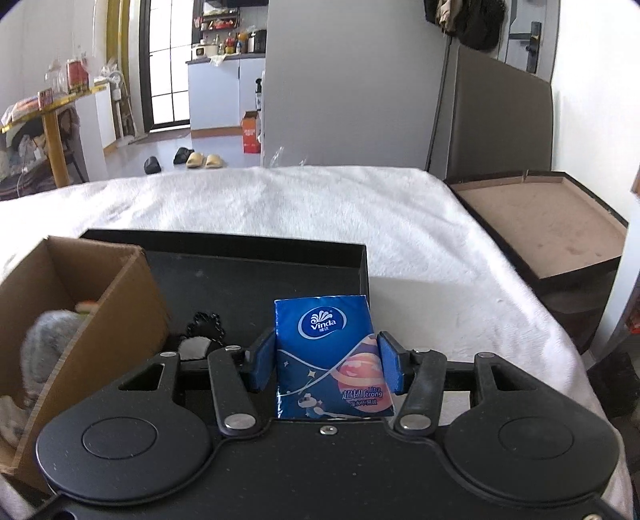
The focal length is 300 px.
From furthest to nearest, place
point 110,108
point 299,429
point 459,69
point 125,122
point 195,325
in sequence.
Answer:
point 125,122, point 110,108, point 459,69, point 195,325, point 299,429

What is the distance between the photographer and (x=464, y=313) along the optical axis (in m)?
0.279

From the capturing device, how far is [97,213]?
42.4cm

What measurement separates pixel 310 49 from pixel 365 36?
26.4 cm

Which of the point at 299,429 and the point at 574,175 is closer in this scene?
the point at 299,429

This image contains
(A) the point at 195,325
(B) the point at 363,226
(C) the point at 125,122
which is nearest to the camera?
(A) the point at 195,325

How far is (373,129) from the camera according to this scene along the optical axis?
1.358 metres

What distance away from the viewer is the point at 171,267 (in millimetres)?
311

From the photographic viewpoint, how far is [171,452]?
4.2 centimetres

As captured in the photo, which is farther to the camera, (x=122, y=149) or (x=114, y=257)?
(x=122, y=149)

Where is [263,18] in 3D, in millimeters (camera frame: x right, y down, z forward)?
(-594, -2195, 1941)

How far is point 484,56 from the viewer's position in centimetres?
51.4

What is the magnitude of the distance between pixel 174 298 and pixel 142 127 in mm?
3045

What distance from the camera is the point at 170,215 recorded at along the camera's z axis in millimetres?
423

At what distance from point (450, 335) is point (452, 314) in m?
0.030

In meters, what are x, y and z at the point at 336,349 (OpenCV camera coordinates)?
(0.003, 0.033, 0.113)

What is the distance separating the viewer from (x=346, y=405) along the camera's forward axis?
0.098 meters

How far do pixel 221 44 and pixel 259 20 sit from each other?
1.382 feet

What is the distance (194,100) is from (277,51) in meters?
1.365

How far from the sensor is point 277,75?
1.147 m

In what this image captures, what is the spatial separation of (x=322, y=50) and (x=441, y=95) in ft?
2.061

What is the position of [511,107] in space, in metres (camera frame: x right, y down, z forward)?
(0.458, -0.391, 0.569)
